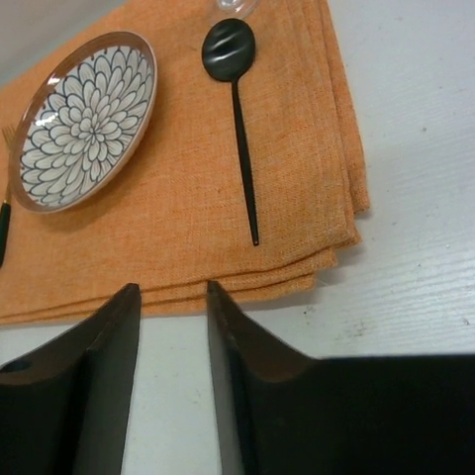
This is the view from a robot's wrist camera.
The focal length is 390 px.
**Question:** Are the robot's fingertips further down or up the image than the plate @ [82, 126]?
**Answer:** In the image, the robot's fingertips appear further down.

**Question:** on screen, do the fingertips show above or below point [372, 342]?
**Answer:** The fingertips appear above point [372, 342] in the picture.

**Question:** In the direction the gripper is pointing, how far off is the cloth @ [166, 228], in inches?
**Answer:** 5.0 inches or so.

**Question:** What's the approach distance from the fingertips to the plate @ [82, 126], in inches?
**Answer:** I'd say 11.4 inches.

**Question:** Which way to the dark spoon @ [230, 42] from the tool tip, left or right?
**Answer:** Right.

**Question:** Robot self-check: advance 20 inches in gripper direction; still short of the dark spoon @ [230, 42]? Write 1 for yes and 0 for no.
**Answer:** 0

